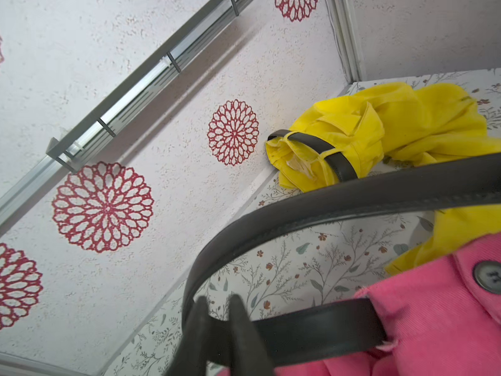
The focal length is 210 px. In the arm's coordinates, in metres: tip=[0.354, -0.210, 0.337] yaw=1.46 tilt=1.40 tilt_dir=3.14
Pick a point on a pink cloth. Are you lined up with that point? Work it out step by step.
Pink cloth: pixel (456, 329)
Where the gripper would land, going straight down: (222, 305)
Gap right in the picture ≈ 0.101 m
Gap up in the picture ≈ 0.014 m (as if seen from straight overhead; perspective puts the point's pixel below the landing spot)
Picture right, in the arm's axes = (cos(yaw), sin(yaw)) = (cos(1.46), sin(1.46)) = (0.111, 0.994)
Picture up, in the arm's axes = (-sin(yaw), cos(yaw)) = (-0.994, 0.111)
Move = gap right * picture right + gap up * picture up = 0.101 * (0.111, 0.994) + 0.014 * (-0.994, 0.111) = (-0.003, 0.102) m
Goal = tip + move = (0.354, -0.210) + (-0.003, 0.102) = (0.351, -0.108) m
Distance to move = sqrt((-0.003)^2 + 0.102^2) = 0.102 m
Lined up (within 0.02 m)? 0.102 >= 0.02, so no
